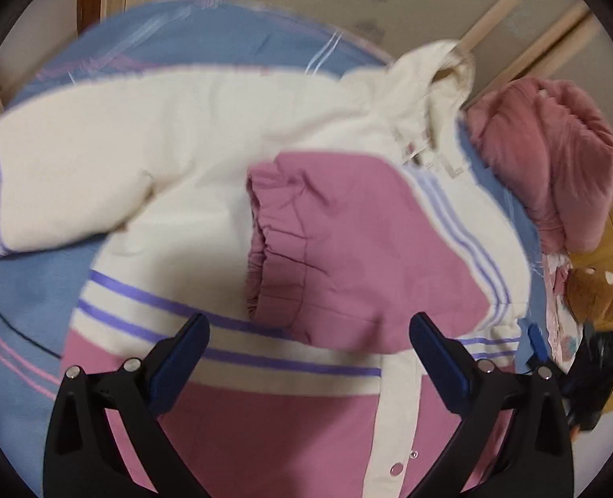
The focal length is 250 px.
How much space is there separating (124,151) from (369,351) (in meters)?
0.220

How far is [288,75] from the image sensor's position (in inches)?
8.62

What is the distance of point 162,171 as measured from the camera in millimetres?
128

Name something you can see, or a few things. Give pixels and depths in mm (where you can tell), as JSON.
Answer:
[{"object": "brown plush toy", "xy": [594, 293]}, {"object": "pink cuff", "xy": [275, 246], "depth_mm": 150}, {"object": "pink padded garment", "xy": [547, 150]}, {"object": "blue bedsheet", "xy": [26, 293]}]

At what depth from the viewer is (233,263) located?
14.5 cm

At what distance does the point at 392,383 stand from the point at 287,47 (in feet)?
1.510

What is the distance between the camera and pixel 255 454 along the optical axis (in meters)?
0.113

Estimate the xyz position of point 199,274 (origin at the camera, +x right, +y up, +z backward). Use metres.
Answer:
(-0.062, -0.015, -0.133)

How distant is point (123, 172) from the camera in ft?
0.369

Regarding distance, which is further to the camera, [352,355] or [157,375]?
[352,355]

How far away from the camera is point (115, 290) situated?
0.108 m

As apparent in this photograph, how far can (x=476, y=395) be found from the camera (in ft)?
0.173

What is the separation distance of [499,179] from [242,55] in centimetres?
66.8

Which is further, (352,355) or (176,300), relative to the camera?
(352,355)

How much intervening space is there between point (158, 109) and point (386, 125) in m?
0.243

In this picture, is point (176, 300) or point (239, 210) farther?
point (239, 210)

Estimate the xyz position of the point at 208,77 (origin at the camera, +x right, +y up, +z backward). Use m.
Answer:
(-0.093, 0.162, -0.176)

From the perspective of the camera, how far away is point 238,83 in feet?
0.617
